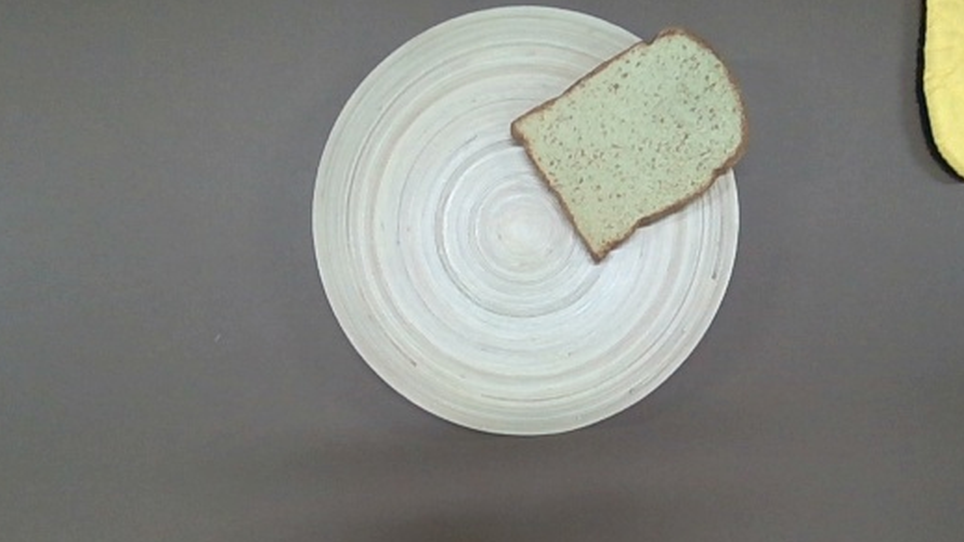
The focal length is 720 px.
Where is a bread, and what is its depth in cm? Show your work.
Location: (645, 132)
Endpoints: (553, 192), (731, 77)
Apparent size = sqrt((731 - 553)^2 + (192 - 77)^2) = 212 px
Physical size ≈ 14.0 cm
Depth = focal length * physical size / apparent size = 720 * 14.0 / 212 = 47.5 cm
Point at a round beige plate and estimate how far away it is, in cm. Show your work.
Location: (467, 290)
Endpoints: (397, 49), (638, 399)
Apparent size = sqrt((638 - 397)^2 + (399 - 49)^2) = 425 px
Physical size ≈ 30.0 cm
Depth = focal length * physical size / apparent size = 720 * 30.0 / 425 = 50.8 cm
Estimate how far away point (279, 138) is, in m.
0.54
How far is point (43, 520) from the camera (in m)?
0.56
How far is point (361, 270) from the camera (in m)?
0.53
